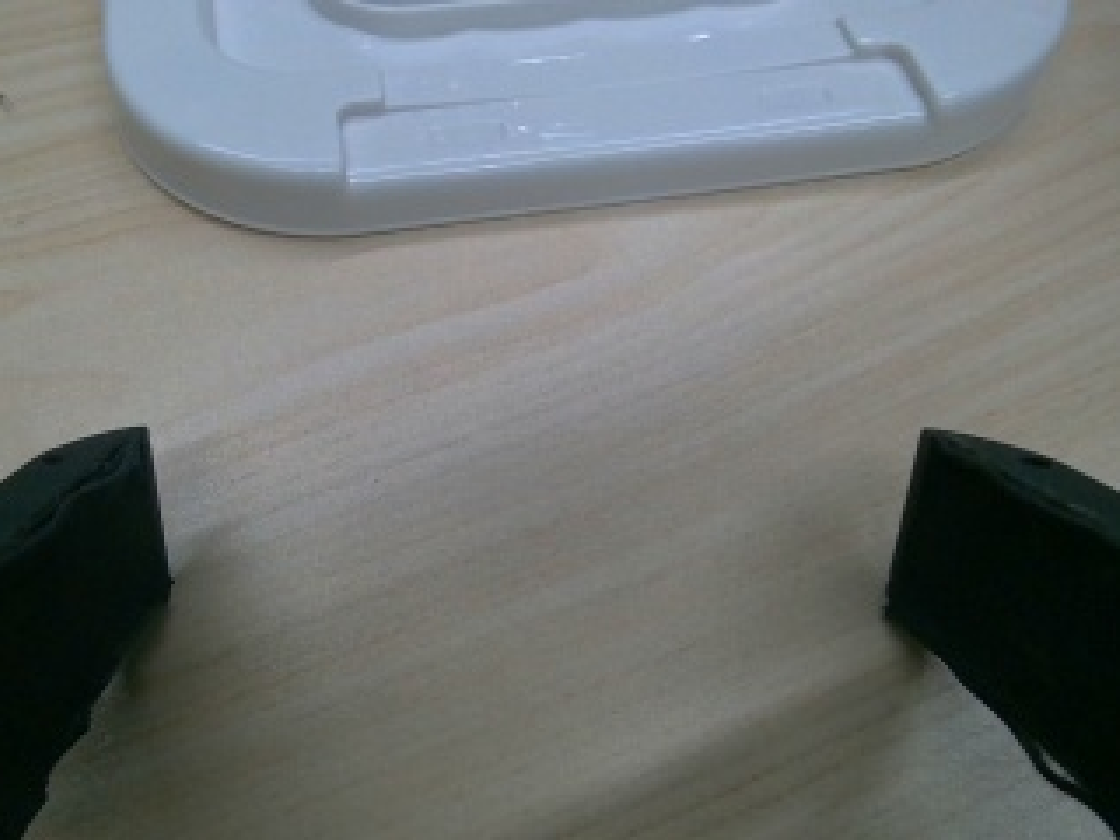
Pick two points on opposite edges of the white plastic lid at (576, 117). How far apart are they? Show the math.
Physical size ≈ 14.5 cm
Edge pixels: (127, 117), (1016, 117)
Size in the image = 1016 - 127 = 889 px
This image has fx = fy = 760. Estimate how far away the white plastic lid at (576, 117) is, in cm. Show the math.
Distance = focal length * physical size / size in the image = 760 * 14.5 / 889 = 12.4 cm
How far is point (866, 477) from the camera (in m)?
0.10
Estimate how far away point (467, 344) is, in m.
0.11
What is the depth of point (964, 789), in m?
0.09
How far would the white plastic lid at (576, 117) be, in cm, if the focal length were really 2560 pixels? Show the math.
Distance = focal length * physical size / size in the image = 2560 * 14.5 / 889 = 41.8 cm
